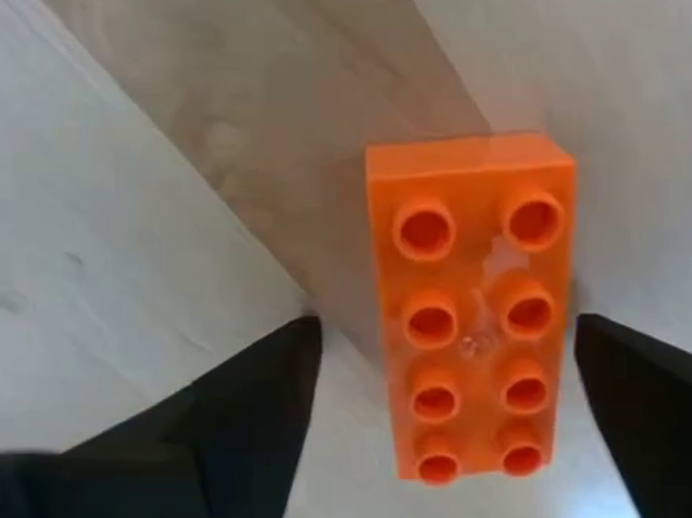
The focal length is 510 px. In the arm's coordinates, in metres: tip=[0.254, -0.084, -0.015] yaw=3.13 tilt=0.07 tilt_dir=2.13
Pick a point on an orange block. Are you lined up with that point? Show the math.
Orange block: pixel (472, 302)
Going straight down, the gripper lands at: (449, 340)
Gap right in the picture: about 0.000 m
Gap up in the picture: about 0.022 m
Picture right, in the arm's axes = (cos(yaw), sin(yaw)) = (cos(3.13), sin(3.13)) = (-1.000, 0.012)
Picture up, in the arm's axes = (-sin(yaw), cos(yaw)) = (-0.012, -1.000)
Move = gap right * picture right + gap up * picture up = 0.000 * (-1.000, 0.012) + 0.022 * (-0.012, -1.000) = (0.000, -0.022) m
Target = tip + move = (0.254, -0.084) + (0.000, -0.022) = (0.254, -0.106) m
Distance to move = sqrt(0.000^2 + (-0.022)^2) = 0.022 m
Lined up (within 0.02 m)? 0.022 >= 0.02, so no
